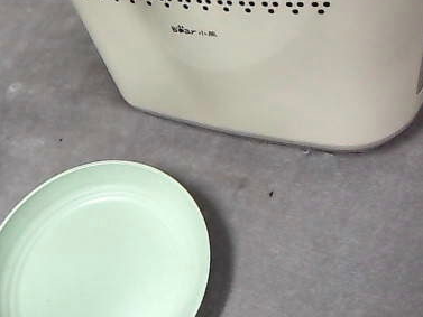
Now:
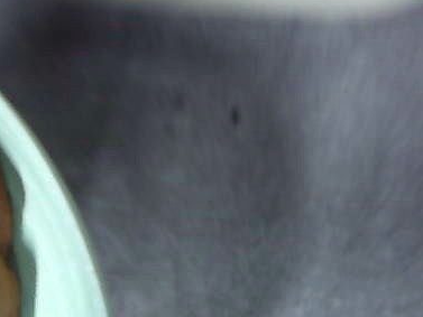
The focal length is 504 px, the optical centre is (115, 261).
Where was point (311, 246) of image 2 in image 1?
[304, 261]
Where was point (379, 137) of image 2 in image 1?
[346, 212]
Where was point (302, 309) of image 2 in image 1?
[294, 293]
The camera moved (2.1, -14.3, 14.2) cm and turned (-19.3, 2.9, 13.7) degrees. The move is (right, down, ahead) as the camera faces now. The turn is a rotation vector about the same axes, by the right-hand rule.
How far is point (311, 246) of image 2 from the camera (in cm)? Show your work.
In image 1: (304, 261)
Lens distortion: small
Corrected for the turn = (304, 261) rotated by (19.3, -2.9, -13.7) degrees = (262, 42)
Shift in y = 42 − 246 = -204 px
Pixels from centre = 42 − 261 = -219 px
Depth = (focal length × move down − pixels from centre × move ahead) / shift = (504 × (-14.3) − (-219) × 14.2) / (-204) = (-7207.2 − (-3109.8)) / (-204) = -4097.4 / (-204) = 20.1 cm
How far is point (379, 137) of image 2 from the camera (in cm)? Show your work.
In image 1: (346, 212)
Lens distortion: small
Corrected for the turn = (346, 212) rotated by (19.3, -2.9, -13.7) degrees = (299, -26)
Shift in y = -26 − 137 = -163 px
Pixels from centre = -26 − 261 = -287 px
Depth = (focal length × move down − pixels from centre × move ahead) / shift = (504 × (-14.3) − (-287) × 14.2) / (-163) = (-7207.2 − (-4075.4)) / (-163) = -3131.8 / (-163) = 19.2 cm
